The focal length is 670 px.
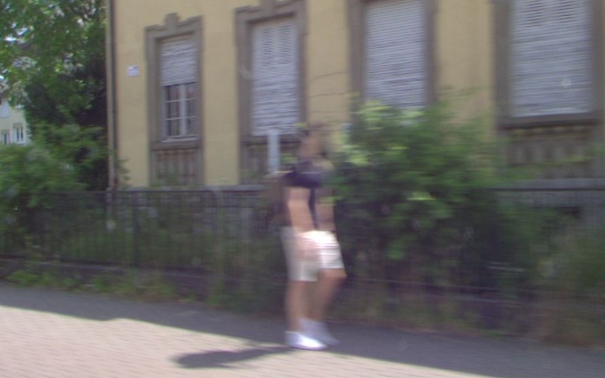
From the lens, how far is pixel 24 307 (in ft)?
25.1

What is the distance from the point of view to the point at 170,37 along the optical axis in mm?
13349

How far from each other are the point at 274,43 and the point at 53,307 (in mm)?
6274

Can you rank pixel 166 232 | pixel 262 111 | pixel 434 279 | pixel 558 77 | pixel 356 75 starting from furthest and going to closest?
pixel 262 111 > pixel 356 75 > pixel 558 77 > pixel 166 232 > pixel 434 279

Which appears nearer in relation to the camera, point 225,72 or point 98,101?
point 225,72

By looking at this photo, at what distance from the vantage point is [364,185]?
6560mm

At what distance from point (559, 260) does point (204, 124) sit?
8.04 meters

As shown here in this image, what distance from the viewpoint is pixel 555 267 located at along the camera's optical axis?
21.1ft

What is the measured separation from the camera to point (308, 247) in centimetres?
558

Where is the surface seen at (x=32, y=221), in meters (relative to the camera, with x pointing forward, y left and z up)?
(9.90, 3.97, -0.45)

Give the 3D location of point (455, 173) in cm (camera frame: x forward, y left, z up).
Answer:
(615, -142, 14)

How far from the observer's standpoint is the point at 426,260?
6.50 m

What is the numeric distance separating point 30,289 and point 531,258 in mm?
6392

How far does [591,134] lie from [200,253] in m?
5.38

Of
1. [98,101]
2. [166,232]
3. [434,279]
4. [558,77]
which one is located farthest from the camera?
[98,101]

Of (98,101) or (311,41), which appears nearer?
(311,41)

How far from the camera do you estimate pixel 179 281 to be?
7.81m

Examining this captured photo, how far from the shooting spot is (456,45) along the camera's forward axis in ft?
32.2

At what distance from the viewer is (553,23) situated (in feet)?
30.2

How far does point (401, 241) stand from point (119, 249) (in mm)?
4431

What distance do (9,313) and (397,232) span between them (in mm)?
4353

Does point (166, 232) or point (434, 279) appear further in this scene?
point (166, 232)

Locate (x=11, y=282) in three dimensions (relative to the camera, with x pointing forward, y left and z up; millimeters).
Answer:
(9528, 4098, -1266)
